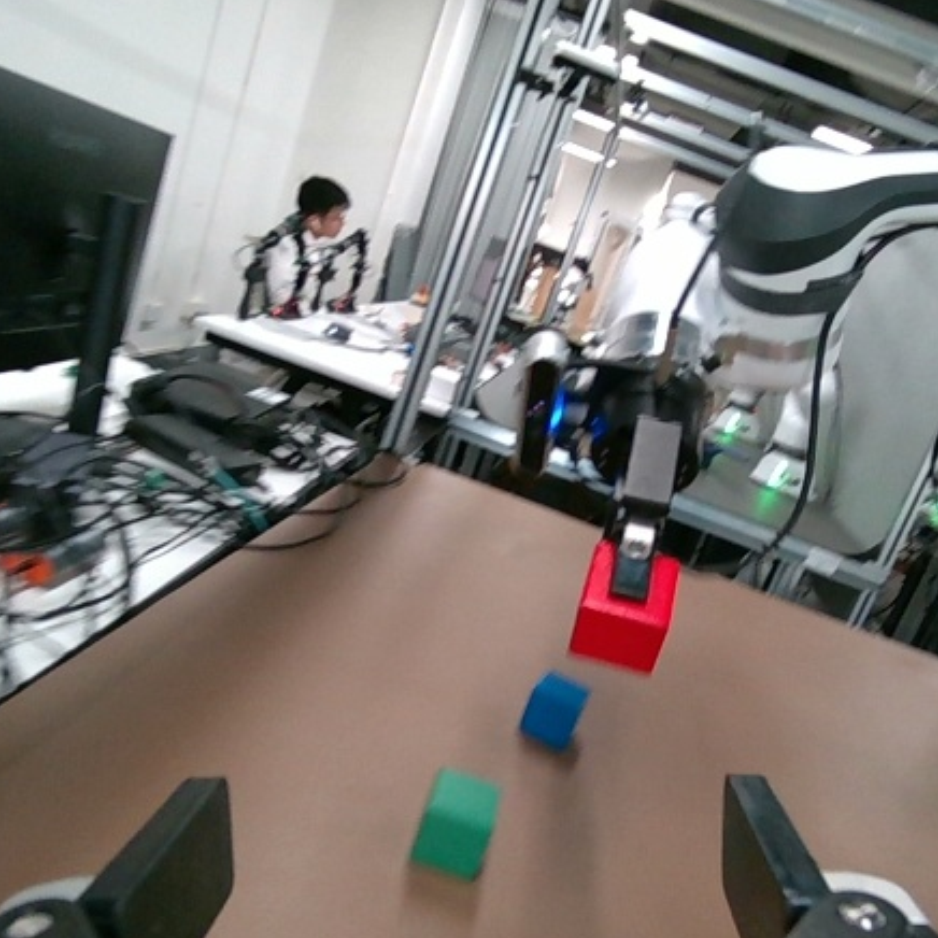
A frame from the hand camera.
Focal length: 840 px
- In a list sorted by increasing x-coordinate, would an object exactly at the image centre come before or after the held red block @ 627,614?
- before
- Between the green cube @ 455,820 and the held red block @ 627,614, which has the larger pixel column number, counting from the image's left edge: the green cube @ 455,820 or the held red block @ 627,614?
- the held red block
- Scanning this photo from top to bottom, which do you reach first, the green cube @ 455,820 or the held red block @ 627,614?
- the held red block
- If pixels are streamed from the bottom row upward, does the held red block @ 627,614 arrive before the green cube @ 455,820?
- no
